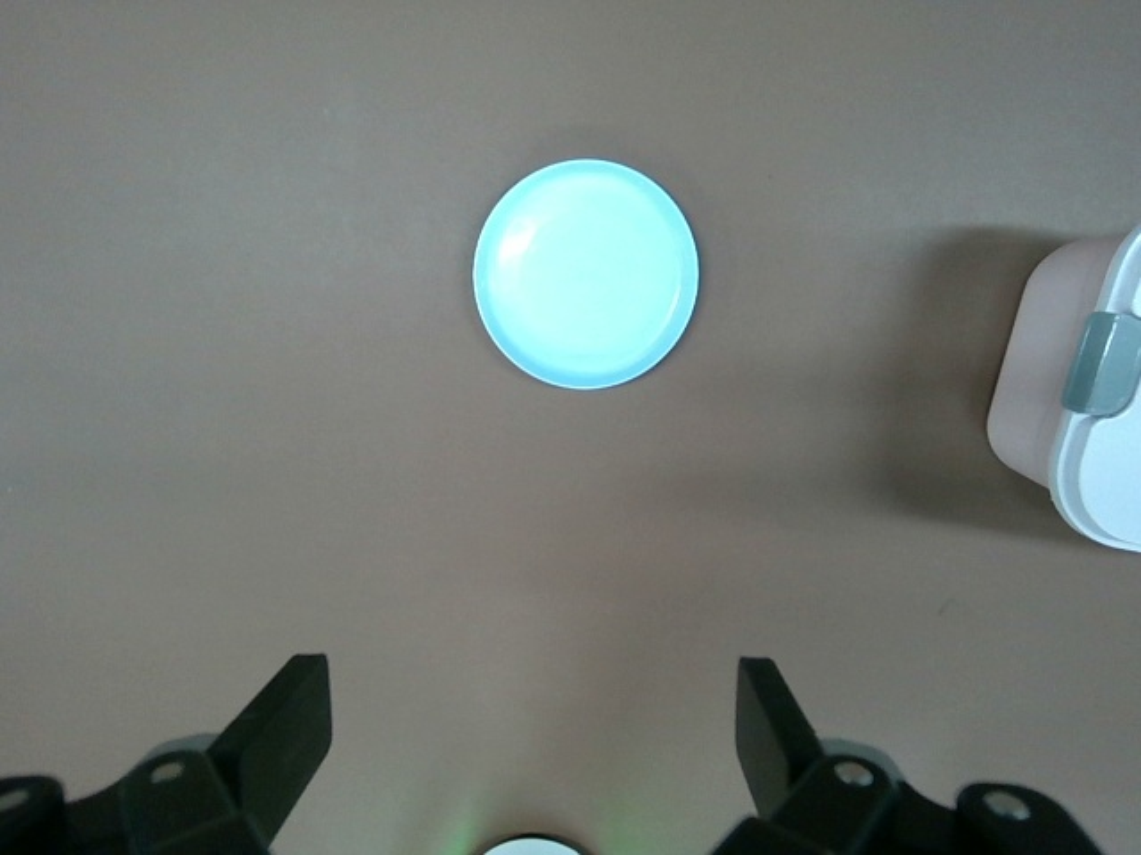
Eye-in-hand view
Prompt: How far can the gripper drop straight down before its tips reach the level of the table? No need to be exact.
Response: 452 millimetres

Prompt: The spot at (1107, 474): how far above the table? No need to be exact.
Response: 155 millimetres

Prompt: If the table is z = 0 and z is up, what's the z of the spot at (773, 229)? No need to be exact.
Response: 0 millimetres

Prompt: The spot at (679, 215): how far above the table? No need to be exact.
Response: 17 millimetres

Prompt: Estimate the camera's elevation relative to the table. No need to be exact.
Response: 600 millimetres

